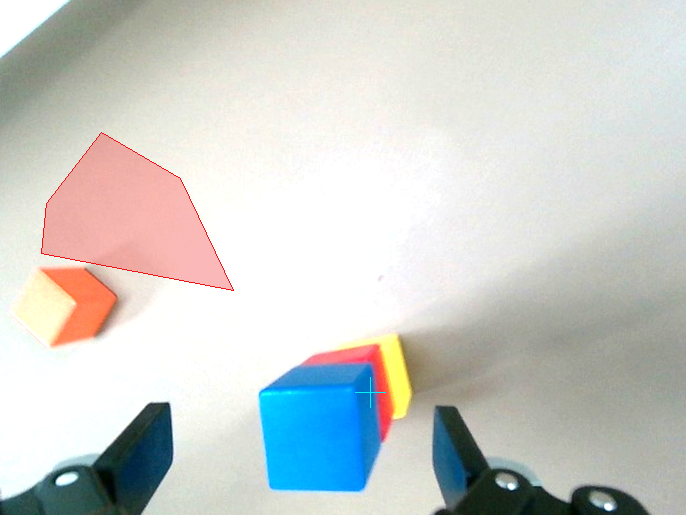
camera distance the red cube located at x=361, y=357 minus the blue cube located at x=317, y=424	59 mm.
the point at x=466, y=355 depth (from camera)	333 mm.
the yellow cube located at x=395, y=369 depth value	299 mm.
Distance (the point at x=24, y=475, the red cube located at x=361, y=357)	400 mm.
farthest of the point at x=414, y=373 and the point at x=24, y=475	The point at x=24, y=475.
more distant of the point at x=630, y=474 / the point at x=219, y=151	The point at x=219, y=151.
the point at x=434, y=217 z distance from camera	338 mm.
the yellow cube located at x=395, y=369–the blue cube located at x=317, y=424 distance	107 mm.
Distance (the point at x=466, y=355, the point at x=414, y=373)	41 mm.
